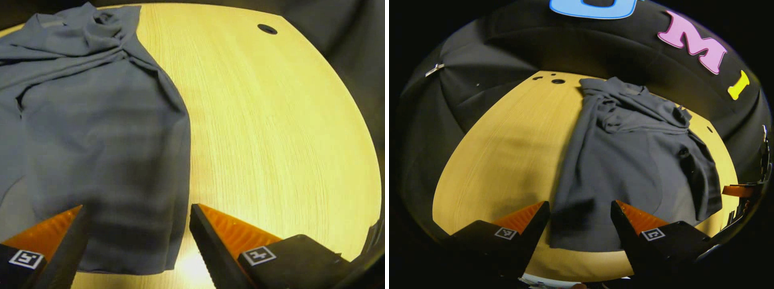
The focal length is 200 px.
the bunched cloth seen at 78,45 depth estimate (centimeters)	26.0
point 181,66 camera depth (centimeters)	31.0
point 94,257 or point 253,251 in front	point 253,251
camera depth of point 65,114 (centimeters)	22.4
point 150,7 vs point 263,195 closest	point 263,195
